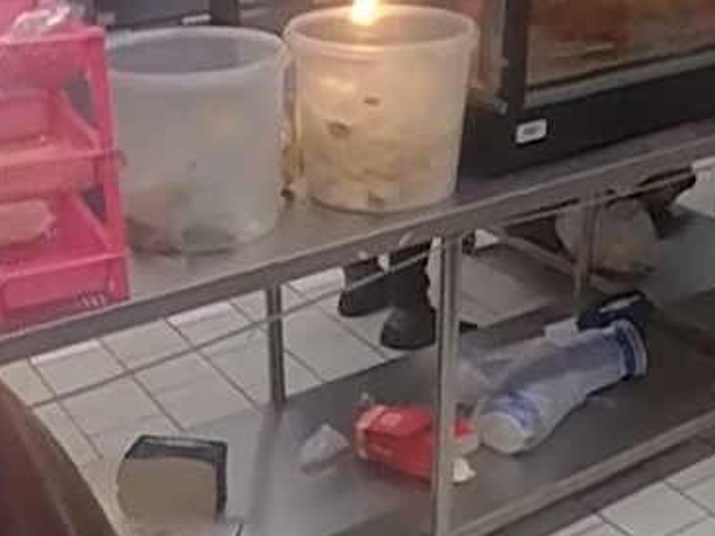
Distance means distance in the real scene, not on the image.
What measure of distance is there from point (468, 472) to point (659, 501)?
47.7 centimetres

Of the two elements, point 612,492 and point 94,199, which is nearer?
point 94,199

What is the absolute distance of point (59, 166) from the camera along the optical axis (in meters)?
1.47

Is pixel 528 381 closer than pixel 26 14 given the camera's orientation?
No

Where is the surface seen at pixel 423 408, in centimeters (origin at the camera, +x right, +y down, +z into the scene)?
(12.6, 26.8, 214.2)

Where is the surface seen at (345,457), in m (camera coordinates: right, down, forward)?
(-0.023, 0.378, 2.245)

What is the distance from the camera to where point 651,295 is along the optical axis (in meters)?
2.72

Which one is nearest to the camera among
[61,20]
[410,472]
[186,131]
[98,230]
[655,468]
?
[61,20]

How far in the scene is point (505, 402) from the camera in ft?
7.45

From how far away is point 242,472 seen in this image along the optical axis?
2.40 meters

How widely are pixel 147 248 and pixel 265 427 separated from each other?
931 mm

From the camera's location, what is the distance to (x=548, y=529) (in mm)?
2112

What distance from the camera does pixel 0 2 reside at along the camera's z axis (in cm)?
139.1

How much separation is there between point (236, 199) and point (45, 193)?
261 millimetres

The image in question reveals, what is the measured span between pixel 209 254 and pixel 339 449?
79.8cm

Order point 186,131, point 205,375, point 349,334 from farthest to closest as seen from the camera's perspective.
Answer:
1. point 349,334
2. point 205,375
3. point 186,131

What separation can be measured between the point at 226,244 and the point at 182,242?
0.06 m

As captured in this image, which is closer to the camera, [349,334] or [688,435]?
[688,435]

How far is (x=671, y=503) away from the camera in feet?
7.68

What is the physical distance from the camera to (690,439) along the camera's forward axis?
2380 mm

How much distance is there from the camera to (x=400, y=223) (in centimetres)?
158.5

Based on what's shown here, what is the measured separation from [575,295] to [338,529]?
87.7 cm

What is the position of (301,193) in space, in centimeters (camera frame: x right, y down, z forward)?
(-8.8, -11.6, 176.2)
